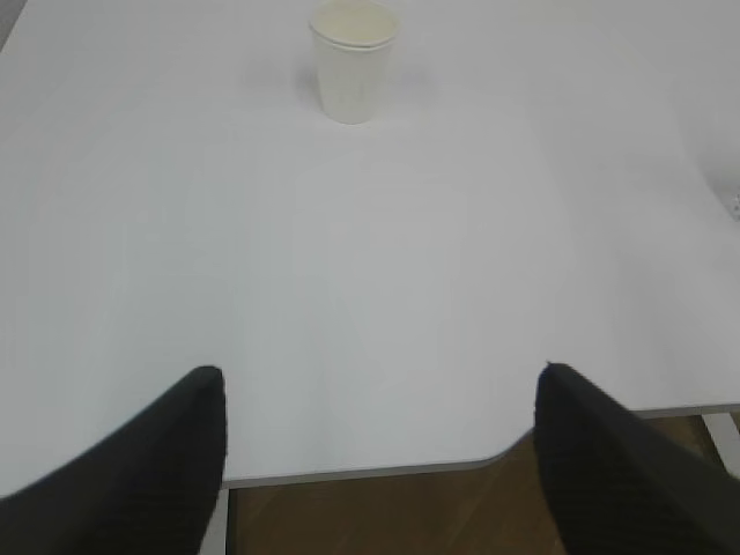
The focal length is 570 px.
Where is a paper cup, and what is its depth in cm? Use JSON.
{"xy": [355, 31], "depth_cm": 49.0}
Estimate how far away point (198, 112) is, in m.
0.52
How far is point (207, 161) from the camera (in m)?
0.49
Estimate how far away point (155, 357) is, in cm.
37.2
